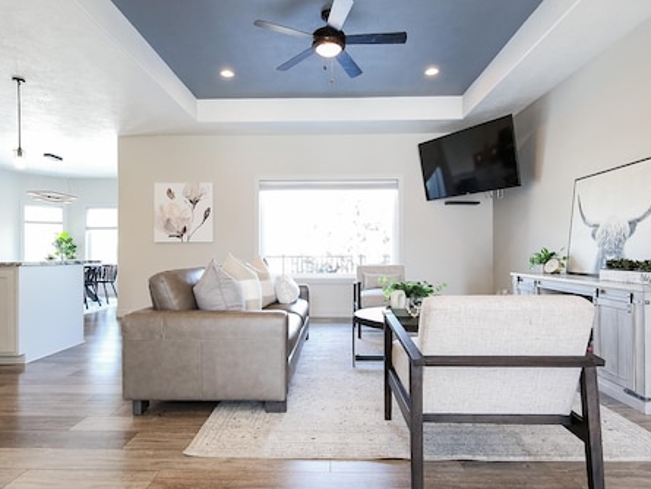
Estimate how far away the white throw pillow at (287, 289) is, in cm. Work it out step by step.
Opposite edges: (287, 274), (287, 304)
True size: about 31.7 cm
Size in the image = 304 - 274 = 30 px
Focal length: about 400 px
Distance = focal length * true size / size in the image = 400 * 31.7 / 30 = 422.7 cm
